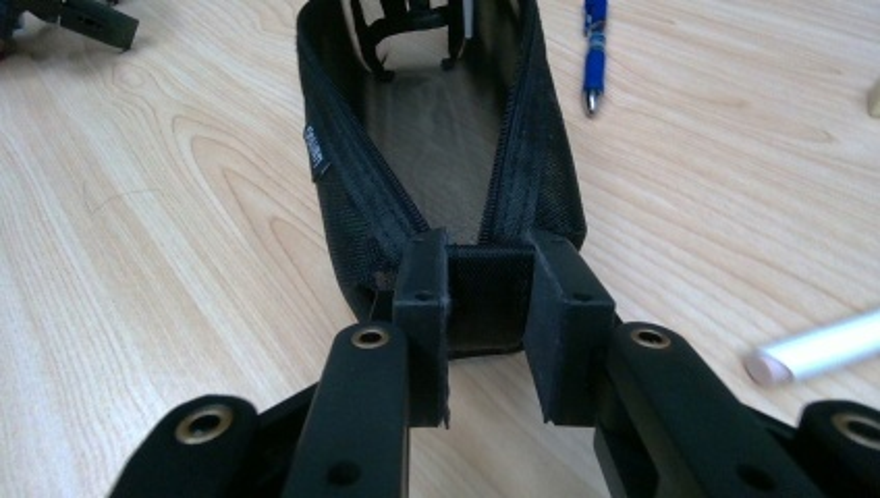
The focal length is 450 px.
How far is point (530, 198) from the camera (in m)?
0.117
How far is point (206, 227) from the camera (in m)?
0.208
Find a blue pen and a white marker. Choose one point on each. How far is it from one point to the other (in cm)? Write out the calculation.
Blue pen: at (596, 46), depth ~ 26.7 cm
White marker: at (820, 345), depth ~ 14.3 cm
Gap across the image ~ 15.4 cm
Depth gap = 26.7 - 14.3 = 12.4 cm
Total distance = sqrt(gap across the image**2 + depth gap**2) = sqrt(15.4**2 + 12.4**2) = 19.8 cm
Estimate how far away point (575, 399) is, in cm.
8.0
